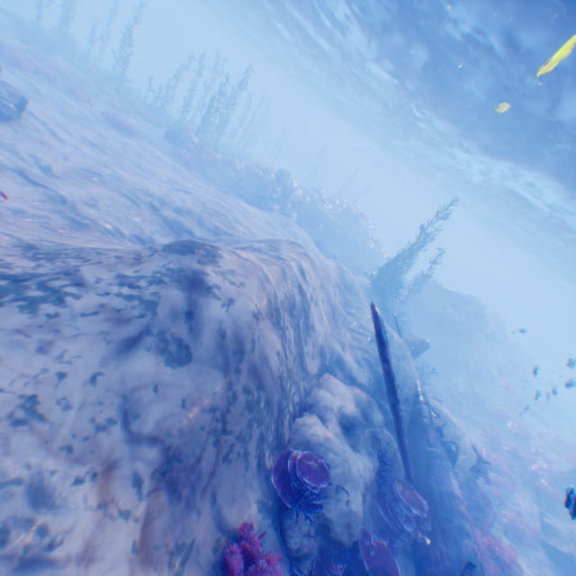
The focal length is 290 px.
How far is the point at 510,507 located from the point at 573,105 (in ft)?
57.4

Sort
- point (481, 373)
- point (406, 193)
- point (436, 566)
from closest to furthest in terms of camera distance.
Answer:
1. point (436, 566)
2. point (481, 373)
3. point (406, 193)

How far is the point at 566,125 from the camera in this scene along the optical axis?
39.2 ft

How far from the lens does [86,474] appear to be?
3.28 m

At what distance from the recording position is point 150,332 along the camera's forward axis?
4234 millimetres

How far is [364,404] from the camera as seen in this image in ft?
29.5

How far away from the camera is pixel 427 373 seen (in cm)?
1859

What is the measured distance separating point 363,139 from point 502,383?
40.4 metres

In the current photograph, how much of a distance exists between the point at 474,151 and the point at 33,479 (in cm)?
2671

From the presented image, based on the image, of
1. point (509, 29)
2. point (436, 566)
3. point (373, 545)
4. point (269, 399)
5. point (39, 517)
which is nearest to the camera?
point (39, 517)

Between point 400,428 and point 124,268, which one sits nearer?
point 124,268

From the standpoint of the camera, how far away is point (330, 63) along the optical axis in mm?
24906

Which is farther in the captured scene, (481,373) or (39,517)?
(481,373)

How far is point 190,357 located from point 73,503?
6.63ft

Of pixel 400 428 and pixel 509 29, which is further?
pixel 509 29

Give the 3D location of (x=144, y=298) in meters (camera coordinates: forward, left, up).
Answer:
(4.40, 2.19, -0.16)

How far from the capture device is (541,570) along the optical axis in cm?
1124

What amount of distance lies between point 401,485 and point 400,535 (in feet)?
3.52

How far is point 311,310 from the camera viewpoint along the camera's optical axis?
8.73 metres

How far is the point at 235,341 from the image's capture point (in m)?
5.01

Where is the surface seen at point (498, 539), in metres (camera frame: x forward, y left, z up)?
(10.63, -7.76, -9.29)

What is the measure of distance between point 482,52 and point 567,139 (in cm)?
552

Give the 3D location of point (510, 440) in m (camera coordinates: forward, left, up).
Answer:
(19.11, -14.78, -10.12)
